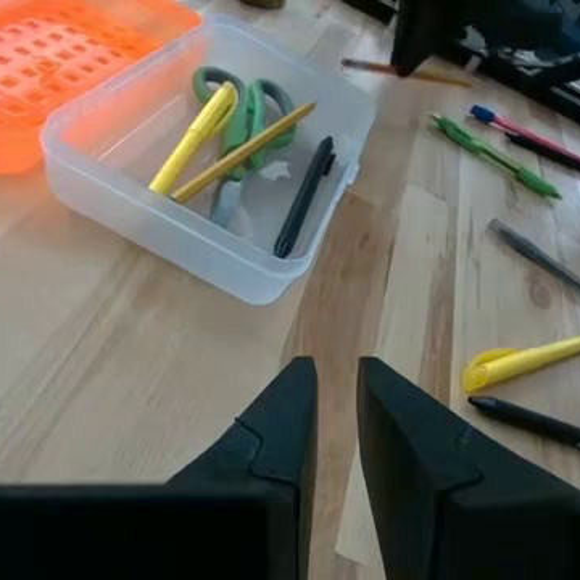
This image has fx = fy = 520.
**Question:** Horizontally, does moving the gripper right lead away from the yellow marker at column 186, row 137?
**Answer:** Yes.

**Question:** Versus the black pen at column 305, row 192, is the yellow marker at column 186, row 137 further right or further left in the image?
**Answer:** left

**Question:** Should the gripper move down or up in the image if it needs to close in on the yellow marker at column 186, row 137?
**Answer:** up

